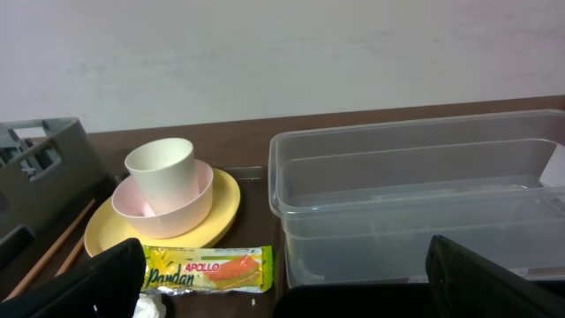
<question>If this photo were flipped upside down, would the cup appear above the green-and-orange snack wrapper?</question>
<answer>no</answer>
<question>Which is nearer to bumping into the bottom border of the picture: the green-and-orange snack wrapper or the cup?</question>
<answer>the green-and-orange snack wrapper</answer>
